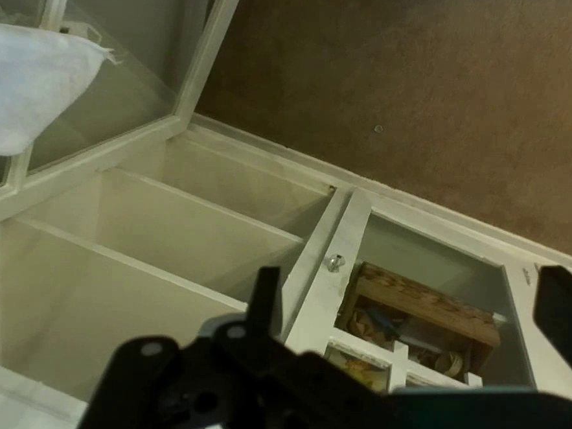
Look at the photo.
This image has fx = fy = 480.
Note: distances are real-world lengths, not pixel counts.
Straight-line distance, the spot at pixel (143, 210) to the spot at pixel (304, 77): 2 ft.
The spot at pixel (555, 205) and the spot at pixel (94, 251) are 4 ft apart.
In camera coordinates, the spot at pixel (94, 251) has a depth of 3 ft.
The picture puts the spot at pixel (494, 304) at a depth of 4 ft.
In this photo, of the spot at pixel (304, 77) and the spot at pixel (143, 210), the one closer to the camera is the spot at pixel (143, 210).
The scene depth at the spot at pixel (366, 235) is 4 ft.
